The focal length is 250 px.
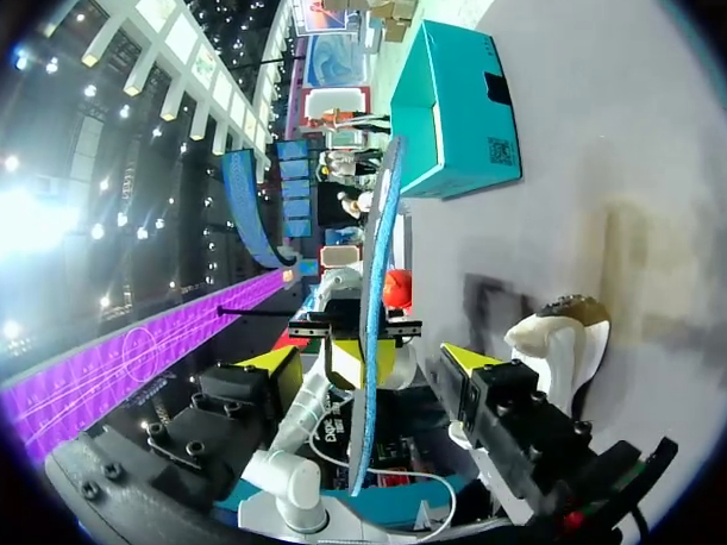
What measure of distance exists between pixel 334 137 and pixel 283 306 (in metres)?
5.716

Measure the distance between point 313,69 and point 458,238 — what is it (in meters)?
8.425

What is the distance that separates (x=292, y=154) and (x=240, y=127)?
211.1cm

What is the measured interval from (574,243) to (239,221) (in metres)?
8.619

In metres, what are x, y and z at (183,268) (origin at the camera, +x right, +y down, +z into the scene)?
(-4.970, -0.036, 5.712)

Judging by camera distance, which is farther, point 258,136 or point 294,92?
point 258,136

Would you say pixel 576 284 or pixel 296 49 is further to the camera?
pixel 296 49

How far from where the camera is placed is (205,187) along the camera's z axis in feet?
20.365

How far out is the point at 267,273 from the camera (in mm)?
8587

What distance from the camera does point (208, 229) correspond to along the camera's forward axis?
264.68 inches

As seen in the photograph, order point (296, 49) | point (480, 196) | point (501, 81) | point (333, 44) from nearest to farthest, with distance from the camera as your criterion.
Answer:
point (501, 81), point (480, 196), point (333, 44), point (296, 49)

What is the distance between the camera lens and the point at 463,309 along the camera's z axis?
0.574 m

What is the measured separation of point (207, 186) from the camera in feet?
20.745

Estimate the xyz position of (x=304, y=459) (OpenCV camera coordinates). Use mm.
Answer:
(-132, 414, 431)

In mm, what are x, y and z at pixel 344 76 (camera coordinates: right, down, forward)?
(-635, -6001, 6063)

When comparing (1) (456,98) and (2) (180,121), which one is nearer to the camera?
(1) (456,98)

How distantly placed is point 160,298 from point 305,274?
4.864 metres

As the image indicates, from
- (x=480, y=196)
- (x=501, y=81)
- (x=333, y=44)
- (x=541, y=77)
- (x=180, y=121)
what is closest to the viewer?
(x=541, y=77)

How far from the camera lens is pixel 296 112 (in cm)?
698.0

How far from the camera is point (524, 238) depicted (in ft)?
1.098

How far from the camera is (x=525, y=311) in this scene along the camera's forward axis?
1.104ft

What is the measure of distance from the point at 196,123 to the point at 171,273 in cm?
418.5

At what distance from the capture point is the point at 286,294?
842.6 centimetres
